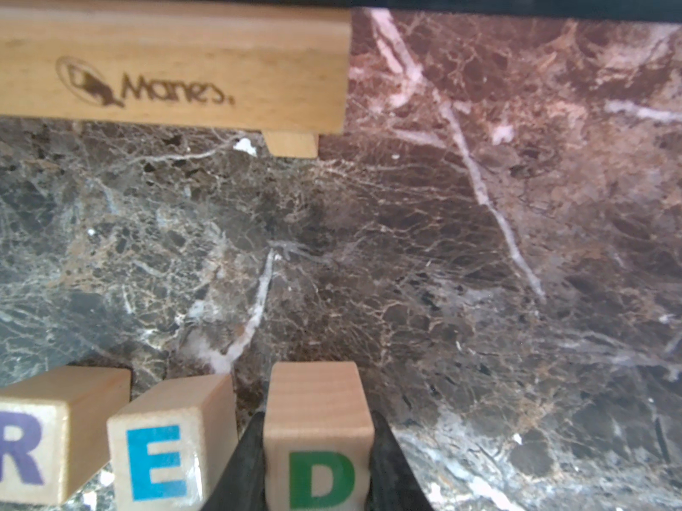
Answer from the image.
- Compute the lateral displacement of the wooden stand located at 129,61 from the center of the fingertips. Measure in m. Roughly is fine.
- It comes to 0.04 m to the left.
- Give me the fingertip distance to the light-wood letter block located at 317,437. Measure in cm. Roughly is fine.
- 2 cm in a straight line.
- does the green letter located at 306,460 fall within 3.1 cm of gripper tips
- Yep
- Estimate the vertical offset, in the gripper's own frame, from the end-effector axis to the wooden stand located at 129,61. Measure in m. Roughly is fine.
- Move 0.10 m up.
